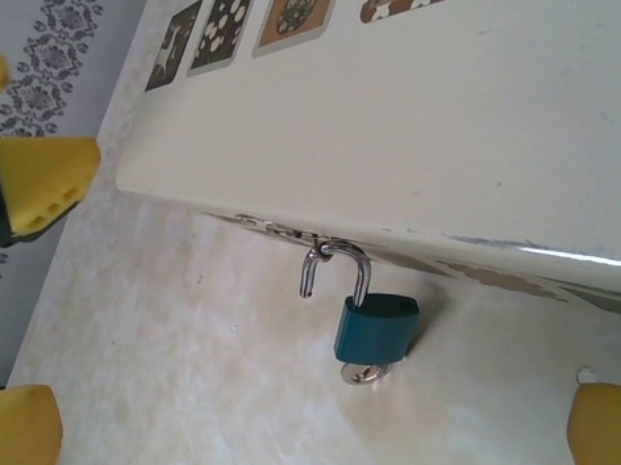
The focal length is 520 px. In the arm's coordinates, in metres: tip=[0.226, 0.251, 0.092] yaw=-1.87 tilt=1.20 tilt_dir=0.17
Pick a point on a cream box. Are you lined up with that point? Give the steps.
Cream box: at (522, 118)
Where the gripper would land, going straight down: (543, 443)
Offset right in the picture ≈ 0.050 m, after correcting for the viewing angle (in raw pixels, the point is left of the landing spot)
Offset up in the picture ≈ 0.035 m
Picture right, in the arm's axes = (cos(yaw), sin(yaw)) = (cos(-1.87), sin(-1.87)) = (-0.295, -0.956)
Picture up, in the arm's axes = (-sin(yaw), cos(yaw)) = (0.956, -0.295)
Move = offset right × picture right + offset up × picture up = 0.050 × (-0.295, -0.956) + 0.035 × (0.956, -0.295) = (0.019, -0.058) m
New position = tip + move = (0.226, 0.251) + (0.019, -0.058) = (0.245, 0.193) m
Distance to move = √(0.019² + (-0.058)²) = 0.061 m
Lined up (within 0.02 m)? 0.061 ≥ 0.02, so no
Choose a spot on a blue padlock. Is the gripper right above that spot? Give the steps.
Blue padlock: at (376, 330)
Where the gripper would land, going straight down: (543, 443)
Offset right in the picture ≈ -0.036 m
Offset up in the picture ≈ 0.037 m
Picture right, in the arm's axes = (cos(yaw), sin(yaw)) = (cos(-1.87), sin(-1.87)) = (-0.295, -0.956)
Picture up, in the arm's axes = (-sin(yaw), cos(yaw)) = (0.956, -0.295)
Move = offset right × picture right + offset up × picture up = -0.036 × (-0.295, -0.956) + 0.037 × (0.956, -0.295) = (0.046, 0.024) m
New position = tip + move = (0.226, 0.251) + (0.046, 0.024) = (0.272, 0.275) m
Distance to move = √(0.046² + 0.024²) = 0.052 m
Lined up (within 0.02 m)? 0.052 ≥ 0.02, so no
